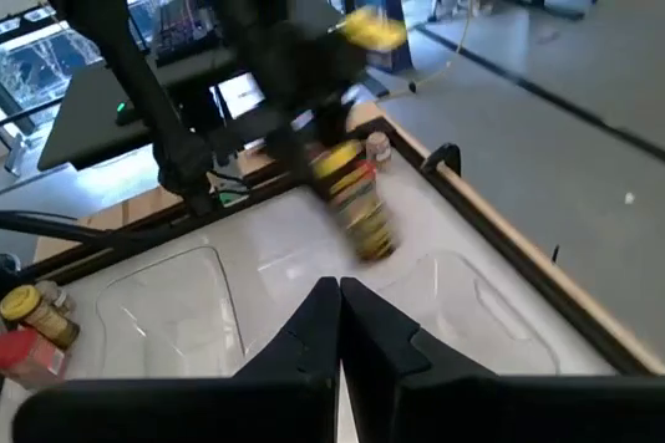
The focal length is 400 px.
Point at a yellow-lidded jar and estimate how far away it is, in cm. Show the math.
Position in the image: (24, 306)
Opposite edges: (7, 296), (78, 334)
Span in the image = √((78 − 7)² + (334 − 296)²) = 81 px
Real span ≈ 11.2 cm
Distance from the camera = focal length × real span / span in the image = 400 × 11.2 / 81 = 55.3 cm
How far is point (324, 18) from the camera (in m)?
0.94
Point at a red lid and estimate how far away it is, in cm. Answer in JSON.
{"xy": [10, 347], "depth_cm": 53.5}
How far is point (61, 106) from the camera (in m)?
1.16
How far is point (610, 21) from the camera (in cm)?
252.4
